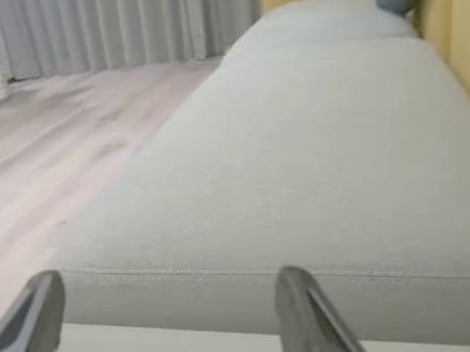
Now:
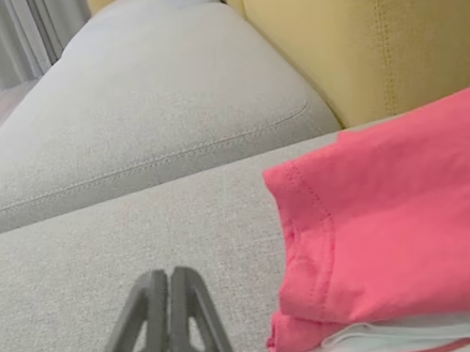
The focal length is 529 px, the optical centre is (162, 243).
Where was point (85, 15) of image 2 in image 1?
[254, 6]
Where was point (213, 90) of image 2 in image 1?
[426, 192]
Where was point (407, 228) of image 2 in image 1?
out of view
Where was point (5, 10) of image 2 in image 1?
out of view
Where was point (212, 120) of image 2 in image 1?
[422, 242]
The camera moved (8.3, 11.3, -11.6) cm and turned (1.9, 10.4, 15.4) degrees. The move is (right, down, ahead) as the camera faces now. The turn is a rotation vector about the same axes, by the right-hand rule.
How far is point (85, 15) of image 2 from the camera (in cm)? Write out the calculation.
Same point in image 1: (254, 6)
Lens distortion: small
Corrected for the turn = (254, 6) rotated by (-1.9, -10.4, -15.4) degrees = (95, 25)
Shift in x = 95 - 85 = 10 px
Pixels from centre = 95 - 162 = -67 px
Depth = (focal length × move right - pixels from centre × move ahead) / shift = (529 × 8.3 - (-67) × (-11.6)) / 10 = (4390.7 - 777.2) / 10 = 3613.5 / 10 = 361.4 cm
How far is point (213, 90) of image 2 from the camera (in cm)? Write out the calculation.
Same point in image 1: (426, 192)
Lens distortion: small
Corrected for the turn = (426, 192) rotated by (-1.9, -10.4, -15.4) degrees = (297, 161)
Shift in x = 297 - 213 = 84 px
Pixels from centre = 297 - 162 = 135 px
Depth = (focal length × move right - pixels from centre × move ahead) / shift = (529 × 8.3 - 135 × (-11.6)) / 84 = (4390.7 - (-1566)) / 84 = 5956.7 / 84 = 70.9 cm
